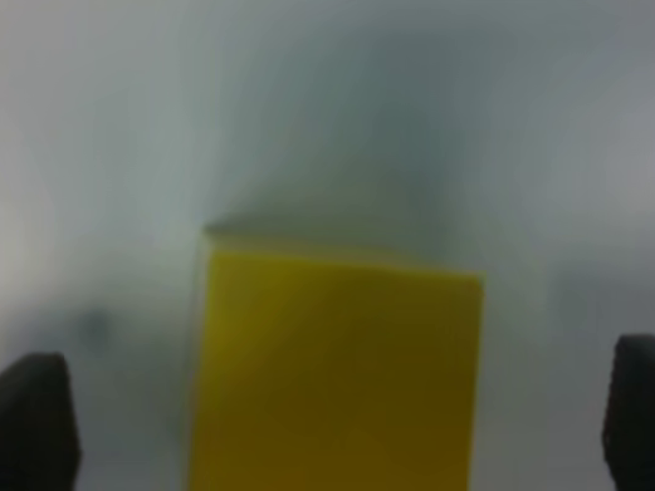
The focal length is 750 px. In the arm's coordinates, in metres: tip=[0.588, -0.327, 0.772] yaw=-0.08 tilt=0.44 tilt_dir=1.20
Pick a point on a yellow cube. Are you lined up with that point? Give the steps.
Yellow cube: pixel (337, 371)
Where the gripper would land: (332, 388)
Error right in the picture ≈ -0.003 m
Error up in the picture ≈ 0.007 m
Picture right, in the arm's axes = (cos(yaw), sin(yaw)) = (cos(-0.08), sin(-0.08)) = (0.997, -0.080)
Picture up, in the arm's axes = (-sin(yaw), cos(yaw)) = (0.080, 0.997)
Move = error right × picture right + error up × picture up = -0.003 × (0.997, -0.080) + 0.007 × (0.080, 0.997) = (-0.002, 0.007) m
New position = tip + move = (0.588, -0.327) + (-0.002, 0.007) = (0.586, -0.320) m
Distance to move = √((-0.002)² + 0.007²) = 0.007 m
Lined up (within 0.02 m)? 0.007 < 0.02, so yes
